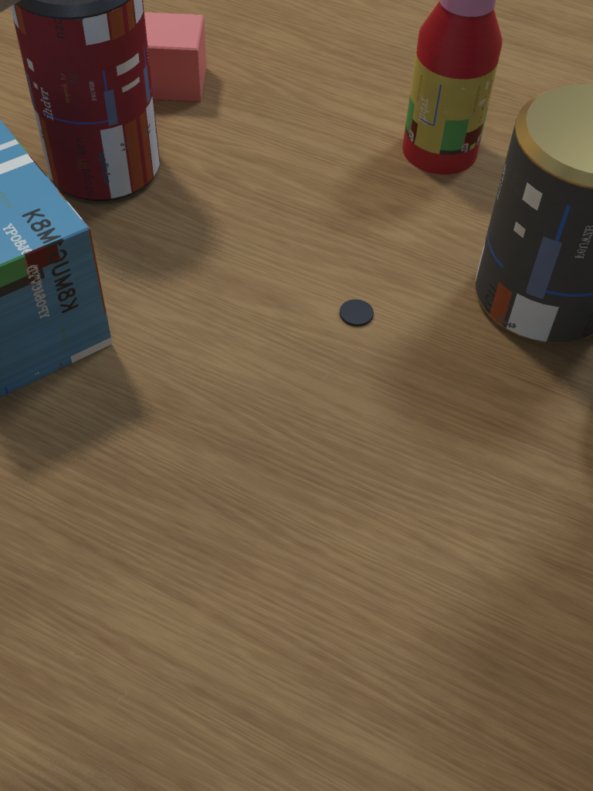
Next, the distance between the coin at pixel <356, 313> and the spot at pixel <585, 188>.
14 cm.

Next, the distance between the block at pixel <176, 56> and the spot at pixel <201, 628>.
36 cm.

Next, the distance between the spot at pixel <249, 741> and the spot at pixel <275, 84>.
43 cm.

Next, the distance between the spot at pixel <42, 352> and the spot at pixel <417, 151>.
26 cm.

What's the depth to the block at pixel <176, 56>?
58 cm.

From where this photo was taken, how far away is the coin at pixel <356, 313>?
50 cm.

